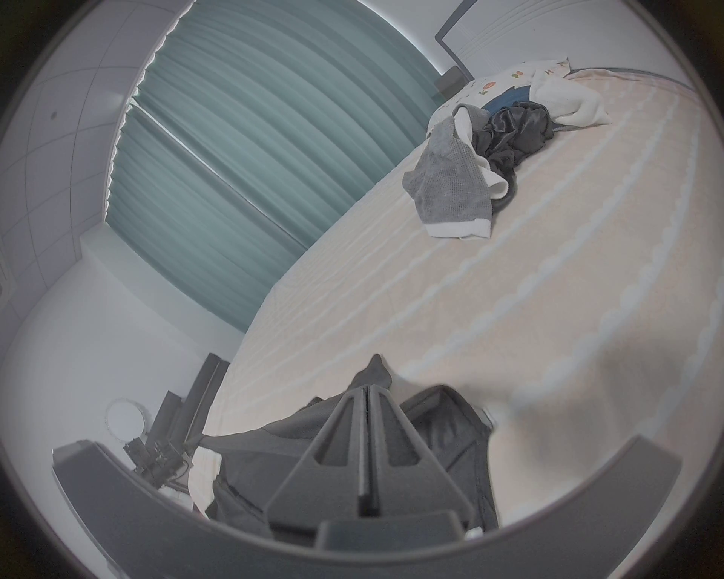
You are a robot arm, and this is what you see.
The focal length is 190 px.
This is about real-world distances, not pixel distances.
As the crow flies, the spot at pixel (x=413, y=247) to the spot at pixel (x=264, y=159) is 1.531 m.
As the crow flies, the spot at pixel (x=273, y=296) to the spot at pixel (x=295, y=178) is 0.913 m.
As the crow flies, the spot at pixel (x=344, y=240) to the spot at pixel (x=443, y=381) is 0.634 m.
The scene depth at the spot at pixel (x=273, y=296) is 1.170 m.
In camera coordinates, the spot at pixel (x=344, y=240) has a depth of 0.718 m.
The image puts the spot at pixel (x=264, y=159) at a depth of 1.230 m.
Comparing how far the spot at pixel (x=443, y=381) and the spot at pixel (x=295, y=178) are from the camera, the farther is the spot at pixel (x=295, y=178).
